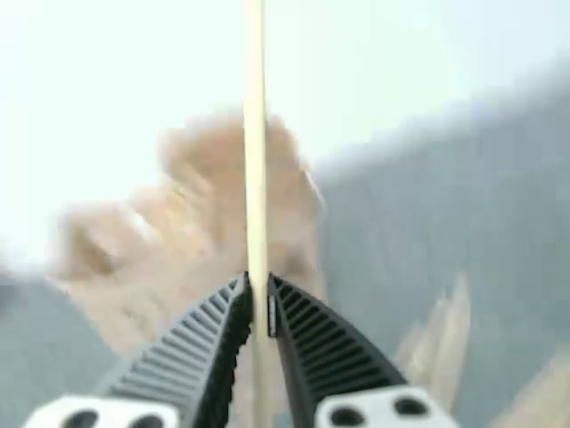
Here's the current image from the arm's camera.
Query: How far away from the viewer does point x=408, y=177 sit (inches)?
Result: Somewhere near 17.1in.
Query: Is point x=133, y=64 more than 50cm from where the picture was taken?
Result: no
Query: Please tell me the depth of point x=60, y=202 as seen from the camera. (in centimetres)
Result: Depth: 40.7cm.
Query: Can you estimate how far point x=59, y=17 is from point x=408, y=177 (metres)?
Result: Straight line: 0.357m.
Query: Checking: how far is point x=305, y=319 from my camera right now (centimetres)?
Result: 10.4cm, roughly.
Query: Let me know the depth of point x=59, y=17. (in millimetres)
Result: I'd say 331mm.
